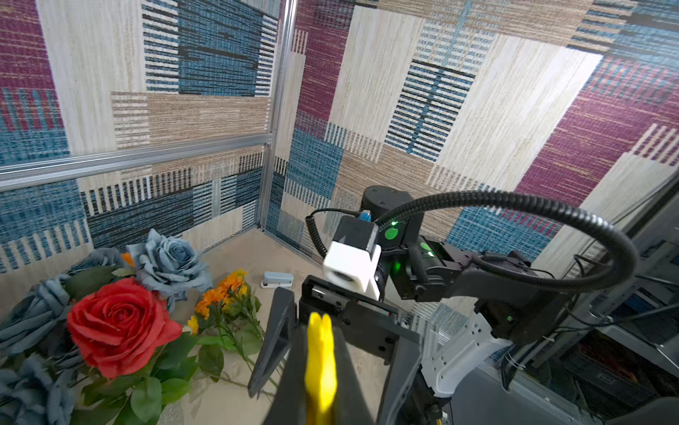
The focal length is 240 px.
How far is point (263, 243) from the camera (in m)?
0.968
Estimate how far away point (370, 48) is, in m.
0.658
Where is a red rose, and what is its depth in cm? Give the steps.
Position in the image: (121, 325)
Edge pixels: (98, 291), (146, 363)
Size in pixels = √((146 − 98)² + (363 − 291)²) = 87 px
Real size ≈ 7.9 cm
Distance = focal length × real size / size in pixels = 240 × 7.9 / 87 = 21.8 cm
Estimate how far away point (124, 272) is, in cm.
26.1
